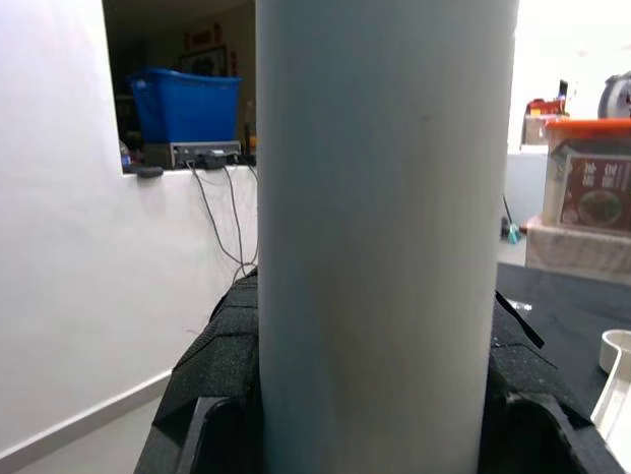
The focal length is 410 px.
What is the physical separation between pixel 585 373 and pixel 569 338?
83mm

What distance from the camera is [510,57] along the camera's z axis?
61 mm

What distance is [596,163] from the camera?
1.030 metres

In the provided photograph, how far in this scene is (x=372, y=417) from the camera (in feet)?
0.190

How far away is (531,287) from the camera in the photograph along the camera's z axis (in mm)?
706

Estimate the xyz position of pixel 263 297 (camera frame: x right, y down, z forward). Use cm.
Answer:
(-0.8, 0.9, 6.3)

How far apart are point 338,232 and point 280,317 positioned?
15mm

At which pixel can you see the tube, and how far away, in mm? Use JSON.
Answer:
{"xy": [383, 237], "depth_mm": 58}

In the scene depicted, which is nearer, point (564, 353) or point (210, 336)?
point (210, 336)

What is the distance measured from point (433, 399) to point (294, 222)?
32 millimetres

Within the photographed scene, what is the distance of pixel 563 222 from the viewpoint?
110.0cm

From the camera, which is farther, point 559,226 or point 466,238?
point 559,226

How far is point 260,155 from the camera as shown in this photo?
0.065 metres

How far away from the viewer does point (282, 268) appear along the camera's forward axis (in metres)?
0.061

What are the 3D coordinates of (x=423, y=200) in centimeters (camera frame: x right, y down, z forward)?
(1.5, -0.5, 5.8)

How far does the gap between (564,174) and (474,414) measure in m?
1.219

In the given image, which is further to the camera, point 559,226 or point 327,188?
point 559,226

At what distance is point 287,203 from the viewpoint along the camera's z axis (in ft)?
0.200
